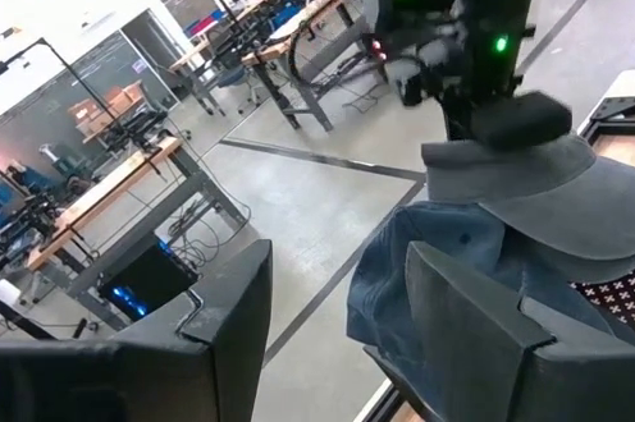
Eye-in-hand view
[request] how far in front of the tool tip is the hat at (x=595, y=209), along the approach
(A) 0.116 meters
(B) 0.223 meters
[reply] B
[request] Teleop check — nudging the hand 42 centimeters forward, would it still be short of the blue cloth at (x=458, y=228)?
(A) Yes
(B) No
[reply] B
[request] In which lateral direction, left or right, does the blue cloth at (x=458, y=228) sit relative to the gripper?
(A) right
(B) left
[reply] A
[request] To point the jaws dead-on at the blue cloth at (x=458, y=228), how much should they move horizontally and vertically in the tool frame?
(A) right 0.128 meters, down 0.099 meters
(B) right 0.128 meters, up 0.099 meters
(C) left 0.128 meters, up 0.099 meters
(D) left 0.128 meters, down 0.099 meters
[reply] A
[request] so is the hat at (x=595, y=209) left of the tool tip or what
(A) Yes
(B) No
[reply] B
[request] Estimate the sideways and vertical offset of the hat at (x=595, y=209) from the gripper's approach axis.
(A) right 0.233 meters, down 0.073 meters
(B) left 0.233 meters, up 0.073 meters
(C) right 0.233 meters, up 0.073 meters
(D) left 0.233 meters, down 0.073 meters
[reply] A
